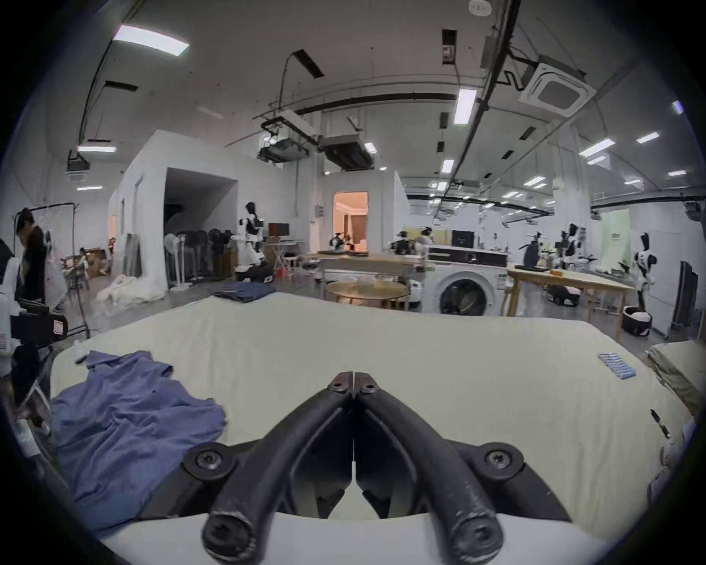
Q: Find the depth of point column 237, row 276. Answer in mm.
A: 3593 millimetres.
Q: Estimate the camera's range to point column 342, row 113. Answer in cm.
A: 544 centimetres.
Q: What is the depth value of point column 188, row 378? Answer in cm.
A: 36 centimetres.
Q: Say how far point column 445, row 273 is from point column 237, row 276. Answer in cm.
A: 361 centimetres.
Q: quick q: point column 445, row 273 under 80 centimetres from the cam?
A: No.
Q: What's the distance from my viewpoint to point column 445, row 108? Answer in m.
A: 4.65 metres.
